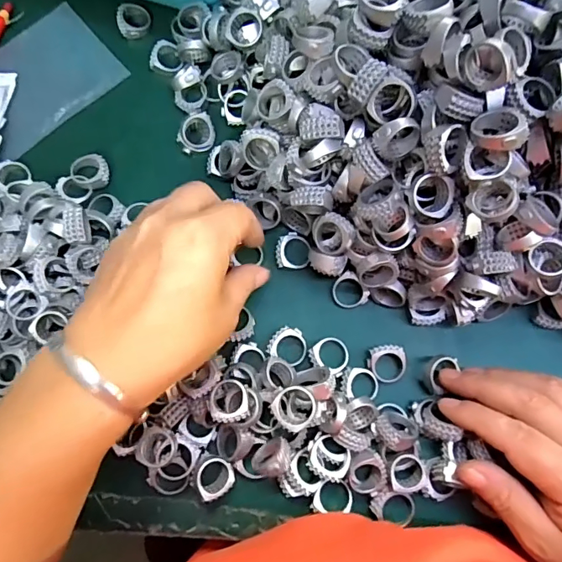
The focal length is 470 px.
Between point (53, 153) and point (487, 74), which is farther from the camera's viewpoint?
point (53, 153)

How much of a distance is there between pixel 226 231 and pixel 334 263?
0.082 meters

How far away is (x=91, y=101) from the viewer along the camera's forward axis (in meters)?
0.334

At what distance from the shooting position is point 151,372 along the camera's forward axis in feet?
0.658

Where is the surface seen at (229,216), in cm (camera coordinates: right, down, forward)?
(-2.5, -3.1, 22.8)

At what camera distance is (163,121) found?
0.330 metres

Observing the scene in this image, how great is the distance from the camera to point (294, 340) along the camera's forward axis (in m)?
0.296

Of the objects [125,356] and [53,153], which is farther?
[53,153]

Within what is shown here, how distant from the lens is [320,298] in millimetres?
304

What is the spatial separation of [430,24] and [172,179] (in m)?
0.185

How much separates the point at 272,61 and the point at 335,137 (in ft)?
0.224

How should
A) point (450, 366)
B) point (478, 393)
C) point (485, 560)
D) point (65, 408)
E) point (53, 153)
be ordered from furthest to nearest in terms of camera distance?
1. point (53, 153)
2. point (450, 366)
3. point (478, 393)
4. point (485, 560)
5. point (65, 408)

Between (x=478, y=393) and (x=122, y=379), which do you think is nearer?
(x=122, y=379)

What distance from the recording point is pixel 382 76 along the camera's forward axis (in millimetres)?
239

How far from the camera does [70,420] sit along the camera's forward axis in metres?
0.187

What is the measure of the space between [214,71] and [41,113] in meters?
0.127

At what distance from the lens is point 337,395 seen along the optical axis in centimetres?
27.2

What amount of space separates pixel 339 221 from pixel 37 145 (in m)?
0.221

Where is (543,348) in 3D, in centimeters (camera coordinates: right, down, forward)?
(17.0, 4.4, 30.0)

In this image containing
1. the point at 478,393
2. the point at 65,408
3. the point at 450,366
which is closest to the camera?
the point at 65,408

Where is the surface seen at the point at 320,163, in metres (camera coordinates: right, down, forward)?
(0.022, -0.067, 0.266)

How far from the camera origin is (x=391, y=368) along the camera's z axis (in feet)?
0.971
